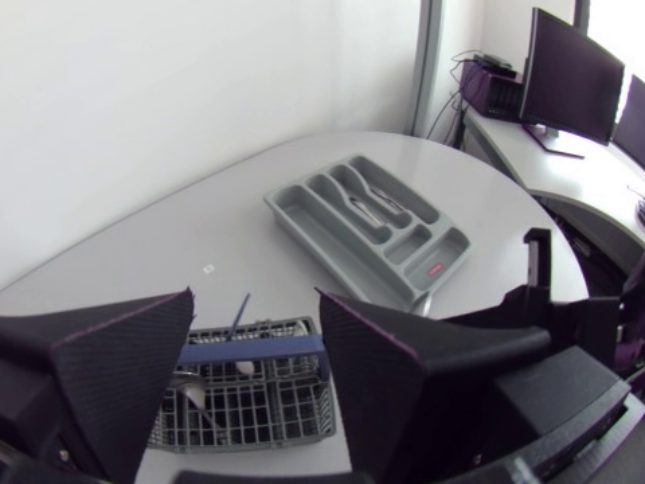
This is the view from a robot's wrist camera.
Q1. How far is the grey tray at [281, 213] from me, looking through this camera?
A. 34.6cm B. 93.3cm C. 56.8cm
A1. C

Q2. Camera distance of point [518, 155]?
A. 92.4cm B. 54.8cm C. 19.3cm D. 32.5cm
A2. A

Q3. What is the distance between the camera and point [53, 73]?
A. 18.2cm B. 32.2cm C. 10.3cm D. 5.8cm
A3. B

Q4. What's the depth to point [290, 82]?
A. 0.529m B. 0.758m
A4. B

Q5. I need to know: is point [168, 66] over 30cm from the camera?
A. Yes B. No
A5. A

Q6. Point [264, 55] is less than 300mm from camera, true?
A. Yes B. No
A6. B

